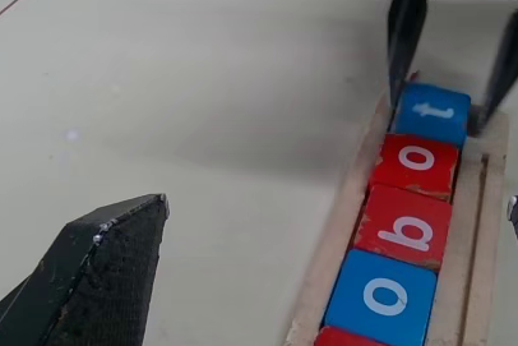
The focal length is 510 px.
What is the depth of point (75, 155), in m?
0.220
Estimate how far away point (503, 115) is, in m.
0.235
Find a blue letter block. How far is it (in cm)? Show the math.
Position in the image: (383, 296)
Endpoints: (335, 283), (429, 314)
Apparent size = sqrt((429 - 335)**2 + (314 - 283)**2) = 99 px
True size ~ 3.1 cm
Depth = focal length * true size / apparent size = 510 * 3.1 / 99 = 16.0 cm
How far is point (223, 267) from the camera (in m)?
0.182
